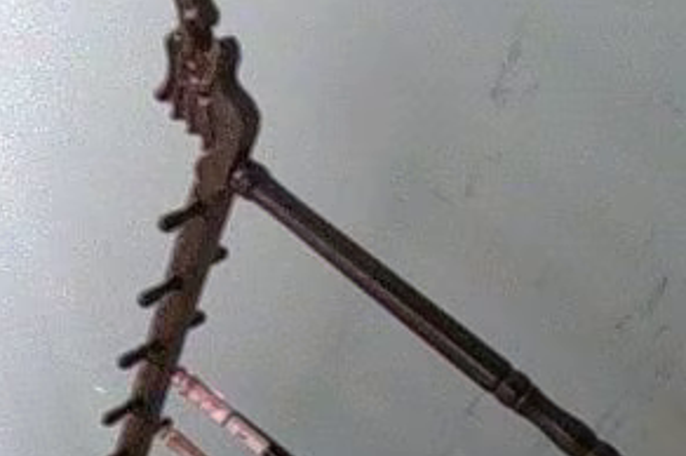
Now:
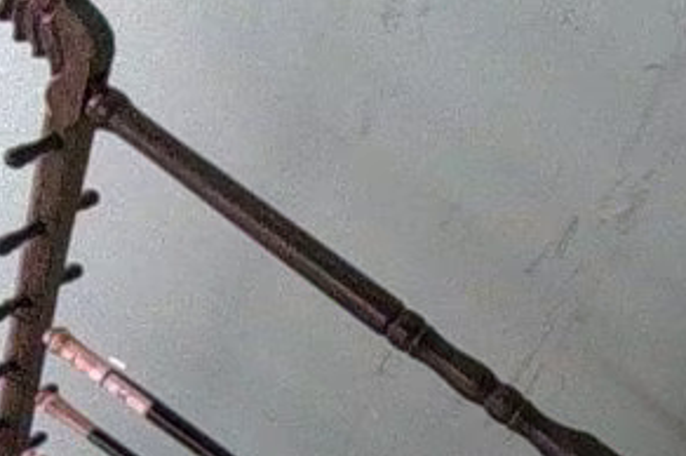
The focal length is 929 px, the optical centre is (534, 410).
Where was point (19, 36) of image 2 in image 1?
[177, 116]
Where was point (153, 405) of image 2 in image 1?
[271, 446]
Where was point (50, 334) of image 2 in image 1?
[178, 377]
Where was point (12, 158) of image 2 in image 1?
[164, 224]
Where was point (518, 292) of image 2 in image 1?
[605, 346]
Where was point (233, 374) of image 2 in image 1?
[328, 410]
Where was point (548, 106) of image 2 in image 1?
[644, 178]
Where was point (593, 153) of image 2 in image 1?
[685, 222]
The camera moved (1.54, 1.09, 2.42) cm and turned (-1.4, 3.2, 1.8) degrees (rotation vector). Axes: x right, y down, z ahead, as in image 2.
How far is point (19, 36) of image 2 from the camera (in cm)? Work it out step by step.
Match in image 1: (177, 116)
Lens distortion: small
Corrected for the turn = (177, 116) rotated by (1.4, -3.2, -1.8) degrees = (103, 96)
Shift in x = 103 - 19 = 84 px
Pixels from centre = 103 - 534 = -431 px
Depth = (focal length * move right - pixels from centre * move ahead) / shift = (929 * 1.54 - (-431) * 2.42) / 84 = (1430.66 - (-1043.02)) / 84 = 2473.68 / 84 = 29.4 cm
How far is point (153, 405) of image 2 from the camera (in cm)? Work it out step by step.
Match in image 1: (271, 446)
Lens distortion: small
Corrected for the turn = (271, 446) rotated by (1.4, -3.2, -1.8) degrees = (215, 433)
Shift in x = 215 - 153 = 62 px
Pixels from centre = 215 - 534 = -319 px
Depth = (focal length * move right - pixels from centre * move ahead) / shift = (929 * 1.54 - (-319) * 2.42) / 62 = (1430.66 - (-771.98)) / 62 = 2202.64 / 62 = 35.5 cm
